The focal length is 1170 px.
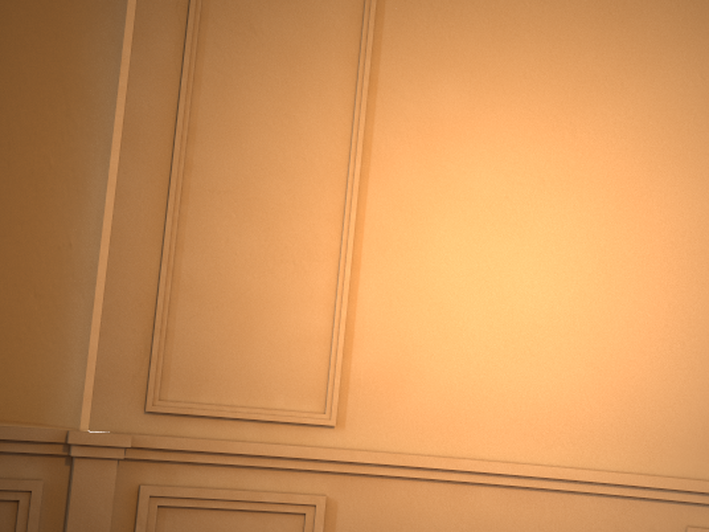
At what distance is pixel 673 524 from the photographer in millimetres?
4355

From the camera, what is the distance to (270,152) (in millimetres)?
4571

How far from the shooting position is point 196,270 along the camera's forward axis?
14.6 feet

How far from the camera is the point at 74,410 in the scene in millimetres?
4355

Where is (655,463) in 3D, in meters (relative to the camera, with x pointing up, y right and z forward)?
(-0.76, 1.16, 4.40)

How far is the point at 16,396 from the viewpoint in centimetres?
453

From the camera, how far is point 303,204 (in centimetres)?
458

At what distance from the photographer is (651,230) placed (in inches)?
178

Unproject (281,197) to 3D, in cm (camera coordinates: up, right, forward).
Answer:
(26, -28, 456)

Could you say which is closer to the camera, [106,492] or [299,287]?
[106,492]

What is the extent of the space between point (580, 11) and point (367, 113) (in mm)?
954

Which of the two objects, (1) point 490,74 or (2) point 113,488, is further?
(1) point 490,74

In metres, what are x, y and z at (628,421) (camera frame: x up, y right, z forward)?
(-0.60, 1.06, 4.45)

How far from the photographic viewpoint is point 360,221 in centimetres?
460

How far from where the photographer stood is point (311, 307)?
455 cm

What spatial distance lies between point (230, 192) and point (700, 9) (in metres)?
1.98

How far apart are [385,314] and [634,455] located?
111cm

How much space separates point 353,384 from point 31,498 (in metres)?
1.22

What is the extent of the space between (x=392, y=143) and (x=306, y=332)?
0.82 m

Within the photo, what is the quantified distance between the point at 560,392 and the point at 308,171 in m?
1.30
